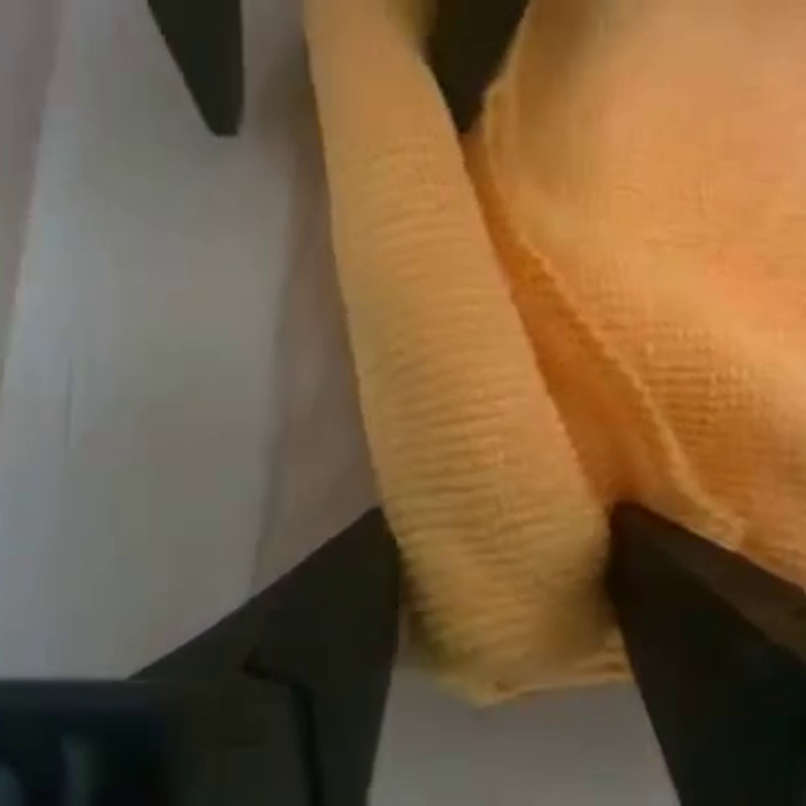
Prompt: move needed by the fingertips to reach the cloth located at <751, 292>, gripper frame
Answer in a sentence.
Response: For the jaws to reach the cloth located at <751, 292>, they need to travel 0.039 metres right, 0.033 metres up and 0.016 metres forward.

